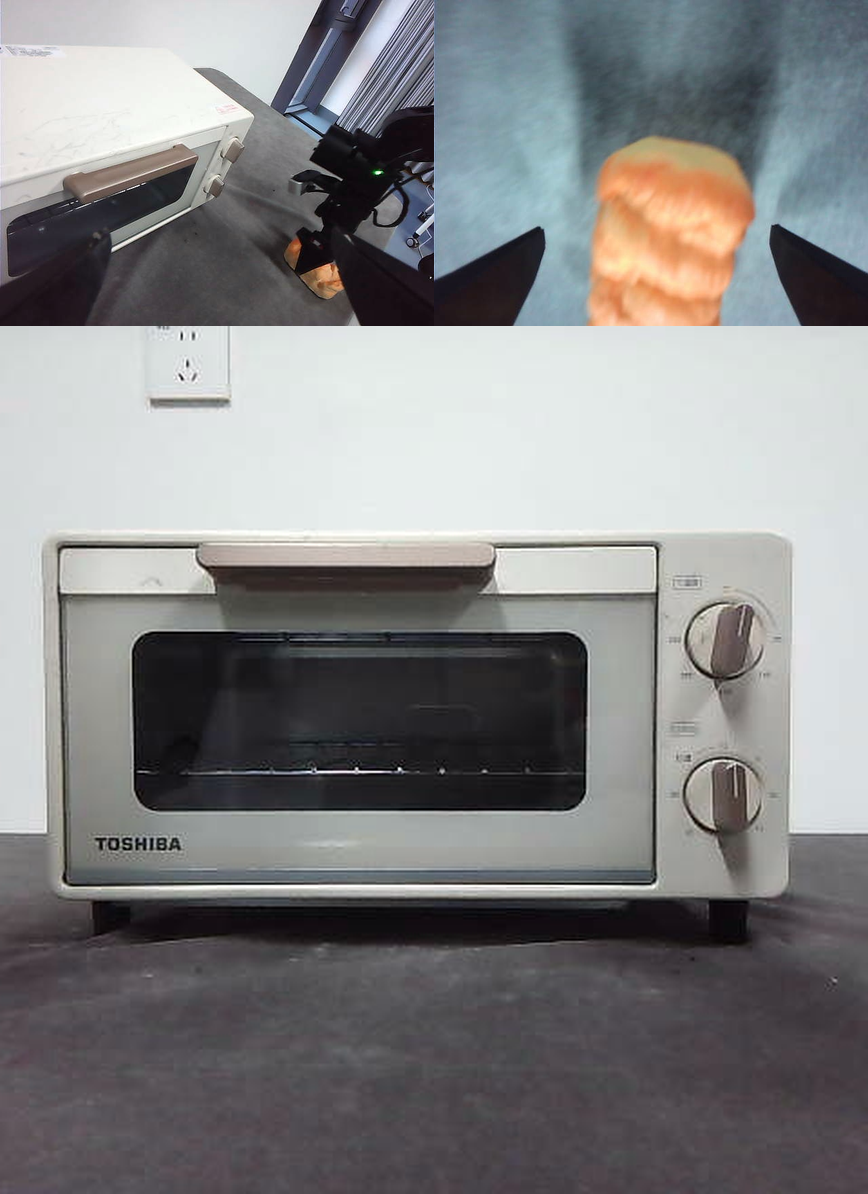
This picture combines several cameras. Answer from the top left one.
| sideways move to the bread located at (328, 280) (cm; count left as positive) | -16.6 |
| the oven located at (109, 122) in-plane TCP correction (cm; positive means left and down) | (+11.2, -0.2) |
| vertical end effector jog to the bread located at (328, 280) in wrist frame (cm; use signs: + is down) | +26.9 |
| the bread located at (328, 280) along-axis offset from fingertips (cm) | 28.4 |
